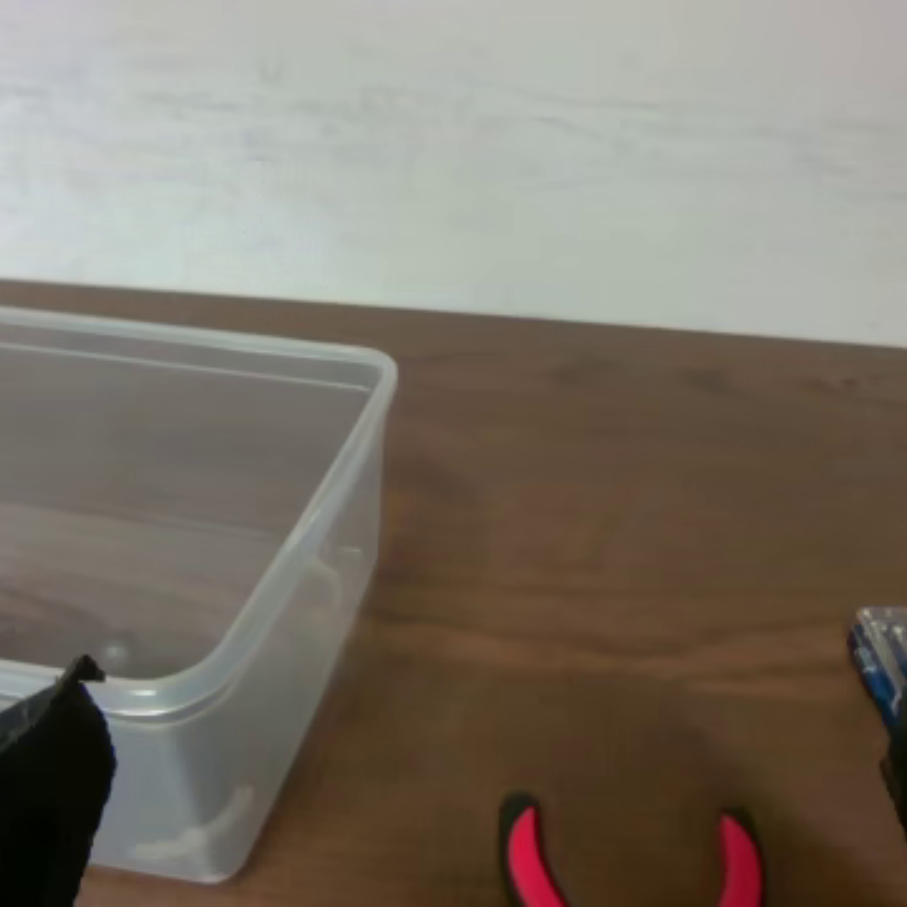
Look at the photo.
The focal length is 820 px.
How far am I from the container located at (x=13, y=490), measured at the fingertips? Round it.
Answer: 37 cm
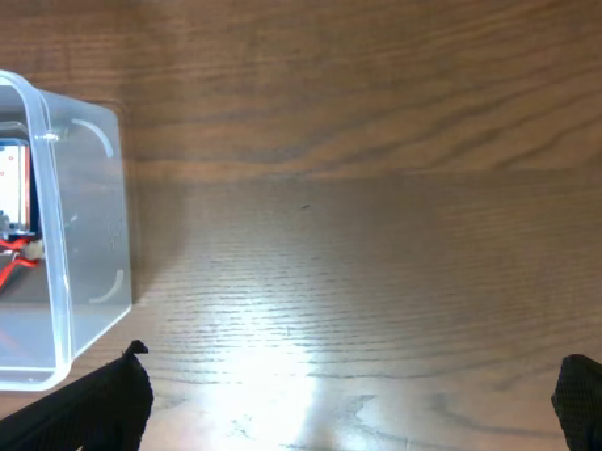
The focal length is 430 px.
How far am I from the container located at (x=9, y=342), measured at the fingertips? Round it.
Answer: 39 cm
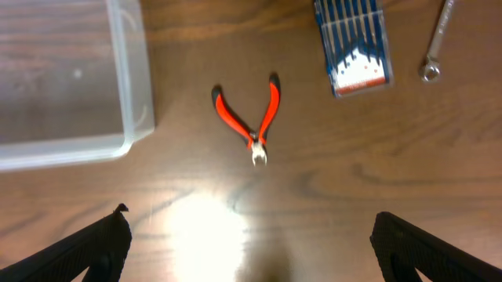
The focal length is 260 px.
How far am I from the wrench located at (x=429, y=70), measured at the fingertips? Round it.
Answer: 34 cm
